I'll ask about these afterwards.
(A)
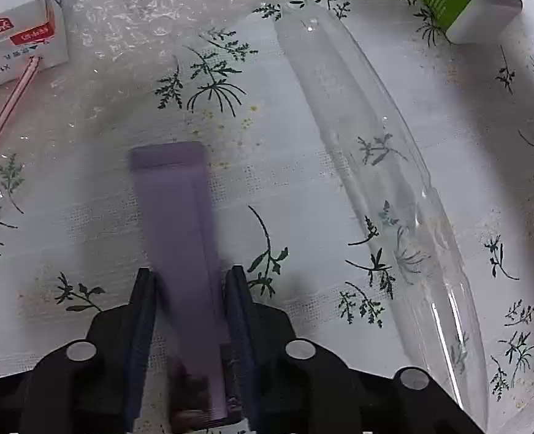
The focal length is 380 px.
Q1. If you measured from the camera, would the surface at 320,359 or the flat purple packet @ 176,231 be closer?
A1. Going with the surface at 320,359.

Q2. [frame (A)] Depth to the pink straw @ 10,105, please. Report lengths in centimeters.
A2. About 11.0 cm.

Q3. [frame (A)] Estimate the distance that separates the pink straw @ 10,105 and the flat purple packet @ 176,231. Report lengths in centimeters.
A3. That's roughly 7.8 cm.

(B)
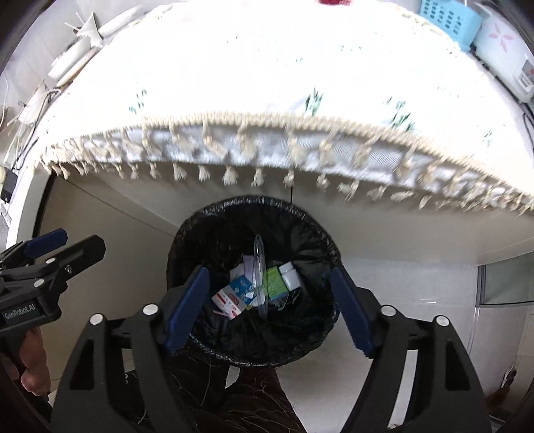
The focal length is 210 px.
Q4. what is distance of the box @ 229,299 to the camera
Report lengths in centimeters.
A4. It's roughly 40.5 cm from the lens.

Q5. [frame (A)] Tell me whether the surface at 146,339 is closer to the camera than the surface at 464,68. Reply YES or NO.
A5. YES.

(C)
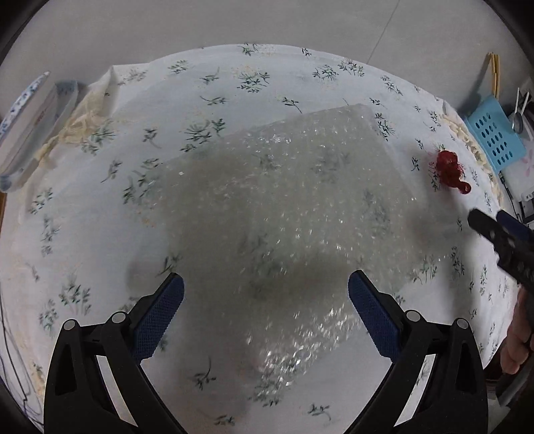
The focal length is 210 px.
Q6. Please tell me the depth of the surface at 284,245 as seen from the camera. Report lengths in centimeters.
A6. Estimated at 14.2 cm.

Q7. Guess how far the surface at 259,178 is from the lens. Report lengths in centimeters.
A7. I'd say 15.5 cm.

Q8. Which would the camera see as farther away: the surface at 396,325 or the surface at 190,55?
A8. Looks like the surface at 190,55.

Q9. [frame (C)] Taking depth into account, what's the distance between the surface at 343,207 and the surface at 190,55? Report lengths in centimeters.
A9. Just about 27.0 cm.

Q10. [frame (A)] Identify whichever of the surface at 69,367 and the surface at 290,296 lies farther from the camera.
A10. The surface at 290,296 is deeper.

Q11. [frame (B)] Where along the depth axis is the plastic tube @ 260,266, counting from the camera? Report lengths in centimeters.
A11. Estimated at 49.0 cm.

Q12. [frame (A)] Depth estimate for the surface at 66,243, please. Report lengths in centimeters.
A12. I'd say 12.1 cm.

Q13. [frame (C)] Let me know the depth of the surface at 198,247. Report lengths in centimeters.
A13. 13.5 cm.

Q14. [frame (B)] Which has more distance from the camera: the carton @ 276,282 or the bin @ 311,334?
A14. The carton is the more distant one.

